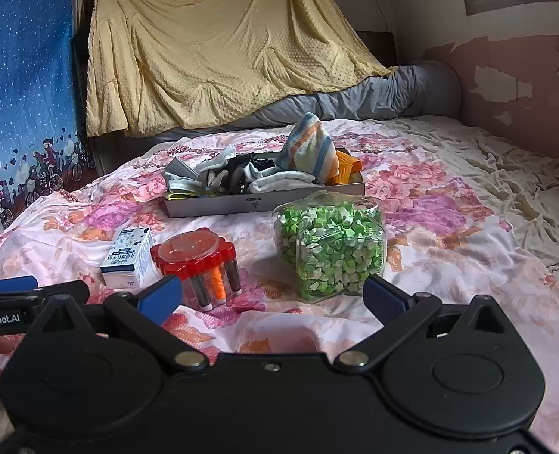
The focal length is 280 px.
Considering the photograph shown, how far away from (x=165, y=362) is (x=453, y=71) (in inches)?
53.53

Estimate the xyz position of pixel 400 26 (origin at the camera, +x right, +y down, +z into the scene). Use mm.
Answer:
(711, -1184, 1192)

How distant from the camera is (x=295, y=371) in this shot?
57mm

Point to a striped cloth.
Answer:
[308, 150]

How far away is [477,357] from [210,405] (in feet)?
0.21

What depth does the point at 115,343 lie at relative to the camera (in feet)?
0.19

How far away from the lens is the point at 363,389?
0.05m

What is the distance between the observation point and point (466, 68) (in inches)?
31.73

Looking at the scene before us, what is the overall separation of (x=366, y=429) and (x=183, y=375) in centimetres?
4.1

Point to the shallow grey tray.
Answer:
(238, 205)

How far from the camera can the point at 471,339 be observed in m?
0.06

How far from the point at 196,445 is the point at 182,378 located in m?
0.02

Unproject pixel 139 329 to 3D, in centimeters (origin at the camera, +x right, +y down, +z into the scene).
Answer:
(-4.0, 2.9, 6.8)

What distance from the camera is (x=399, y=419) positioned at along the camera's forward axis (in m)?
0.04

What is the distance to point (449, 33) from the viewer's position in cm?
82.1

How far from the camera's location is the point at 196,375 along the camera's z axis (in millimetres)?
54
